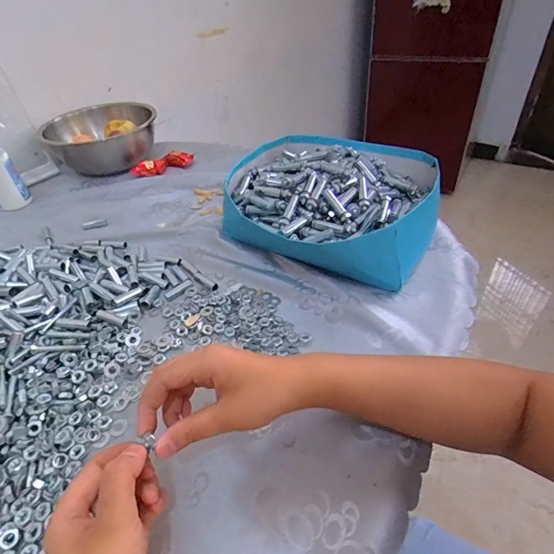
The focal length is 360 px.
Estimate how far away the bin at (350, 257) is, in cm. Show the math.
Edge pixels: (232, 168), (432, 235)
Actual size ≈ 31.3 cm
Size in the image = √((432 - 232)² + (235 - 168)²) = 211 px
Distance = focal length · actual size / size in the image = 360 · 31.3 / 211 = 53.4 cm
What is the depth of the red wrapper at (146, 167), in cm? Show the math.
Edge pixels: (130, 170), (167, 166)
Actual size ≈ 7.7 cm
Size in the image = √((167 - 130)² + (170 - 166)²) = 37 px
Distance = focal length · actual size / size in the image = 360 · 7.7 / 37 = 74.9 cm
